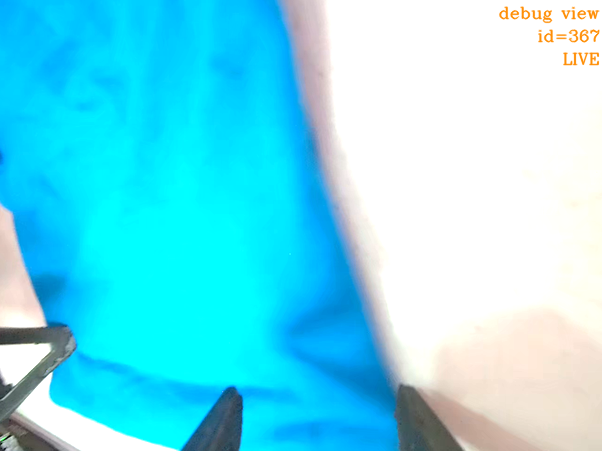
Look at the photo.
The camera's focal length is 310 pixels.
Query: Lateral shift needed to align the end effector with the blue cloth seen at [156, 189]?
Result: 5.5 cm left
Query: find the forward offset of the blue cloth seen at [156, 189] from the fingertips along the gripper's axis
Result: 4.3 cm
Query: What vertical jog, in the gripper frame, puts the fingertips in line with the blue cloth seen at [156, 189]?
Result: 4.8 cm up
